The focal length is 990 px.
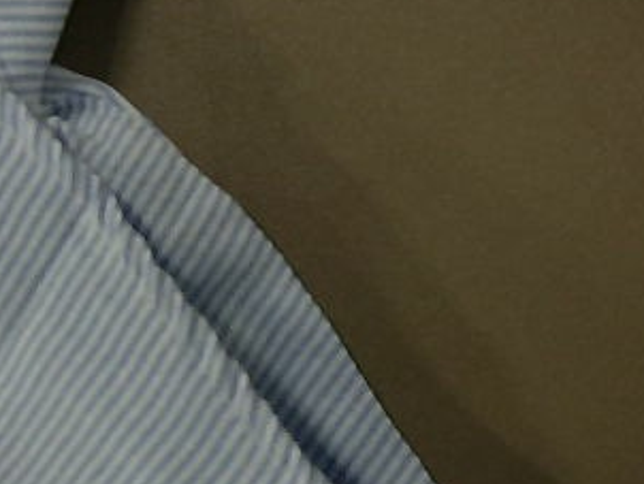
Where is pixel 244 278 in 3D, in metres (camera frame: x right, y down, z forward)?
(-0.014, 0.006, 0.176)

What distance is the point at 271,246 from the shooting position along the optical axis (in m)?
0.177

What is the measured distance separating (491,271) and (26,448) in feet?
0.294

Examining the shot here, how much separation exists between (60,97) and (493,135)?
8.0cm

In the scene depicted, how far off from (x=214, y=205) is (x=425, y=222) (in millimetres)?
38

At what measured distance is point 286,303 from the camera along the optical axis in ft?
0.576

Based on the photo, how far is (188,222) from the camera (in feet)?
0.577

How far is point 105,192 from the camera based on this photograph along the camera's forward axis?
168 mm

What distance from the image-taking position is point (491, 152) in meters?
0.170

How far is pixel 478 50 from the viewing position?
6.69 inches

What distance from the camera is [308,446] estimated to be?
17.6cm

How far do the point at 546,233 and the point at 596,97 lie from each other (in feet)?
0.080

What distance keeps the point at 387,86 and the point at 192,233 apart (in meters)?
0.043

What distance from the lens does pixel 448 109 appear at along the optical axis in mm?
171

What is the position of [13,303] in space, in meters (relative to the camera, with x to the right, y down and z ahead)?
(-0.055, 0.011, 0.176)

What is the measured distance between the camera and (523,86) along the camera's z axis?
0.169 metres

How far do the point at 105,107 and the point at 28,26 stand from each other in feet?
0.065

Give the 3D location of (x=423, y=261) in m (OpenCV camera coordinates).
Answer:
(0.018, 0.003, 0.173)
